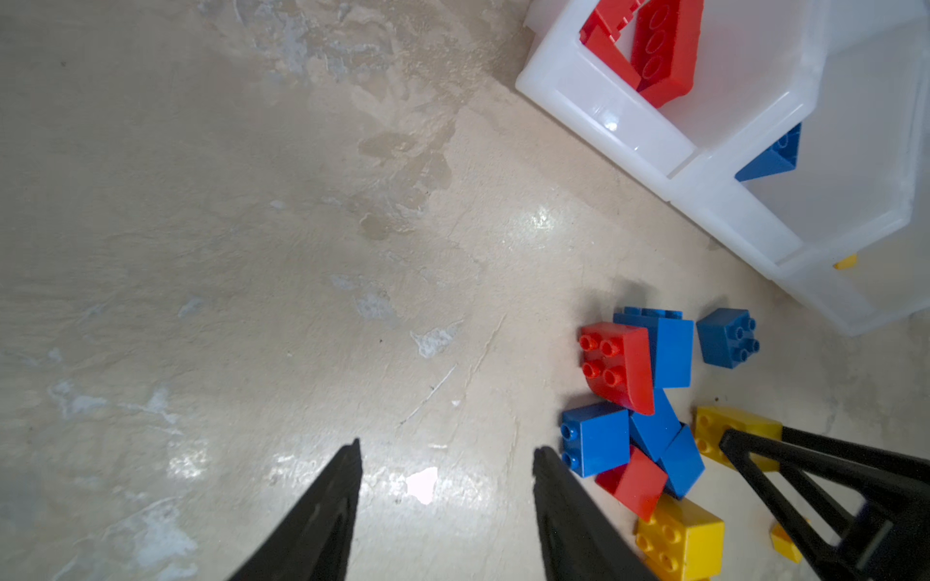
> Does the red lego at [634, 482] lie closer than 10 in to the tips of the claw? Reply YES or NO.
YES
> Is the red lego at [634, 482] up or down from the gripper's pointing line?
down
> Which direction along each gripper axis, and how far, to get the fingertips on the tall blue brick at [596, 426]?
right 3.5 in; down 2.8 in; forward 2.9 in
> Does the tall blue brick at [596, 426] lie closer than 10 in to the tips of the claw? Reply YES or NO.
YES
